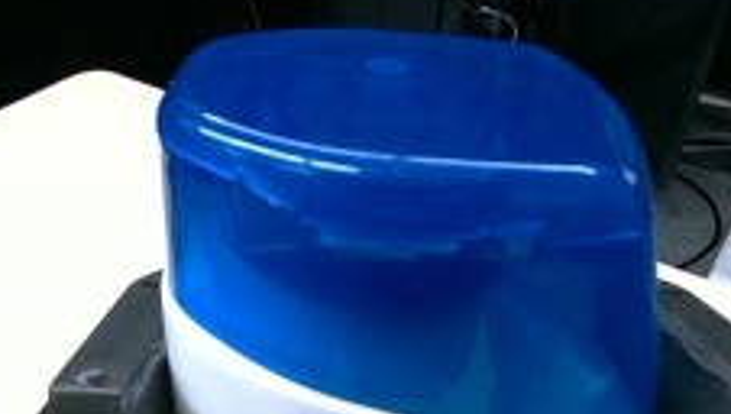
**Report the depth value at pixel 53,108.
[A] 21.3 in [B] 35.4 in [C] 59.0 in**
[A] 21.3 in

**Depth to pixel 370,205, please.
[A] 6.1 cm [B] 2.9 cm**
[A] 6.1 cm

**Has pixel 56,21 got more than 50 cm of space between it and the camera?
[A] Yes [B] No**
[A] Yes

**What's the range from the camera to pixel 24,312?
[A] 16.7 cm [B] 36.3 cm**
[B] 36.3 cm

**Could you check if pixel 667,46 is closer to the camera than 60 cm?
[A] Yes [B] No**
[B] No

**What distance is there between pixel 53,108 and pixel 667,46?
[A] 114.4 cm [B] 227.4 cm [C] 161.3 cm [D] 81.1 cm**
[A] 114.4 cm

